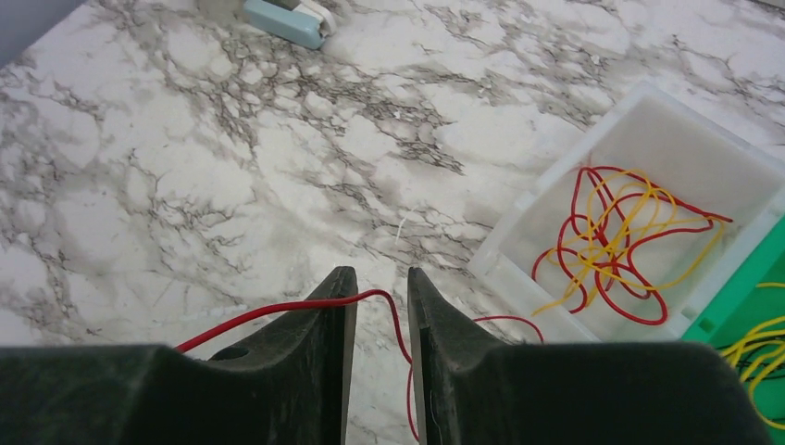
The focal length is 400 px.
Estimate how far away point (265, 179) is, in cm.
38.4
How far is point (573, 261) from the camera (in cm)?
31.3
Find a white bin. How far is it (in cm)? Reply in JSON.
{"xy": [653, 136], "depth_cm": 30.0}
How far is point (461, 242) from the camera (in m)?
0.338
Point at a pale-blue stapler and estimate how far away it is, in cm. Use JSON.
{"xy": [273, 19], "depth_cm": 43.1}
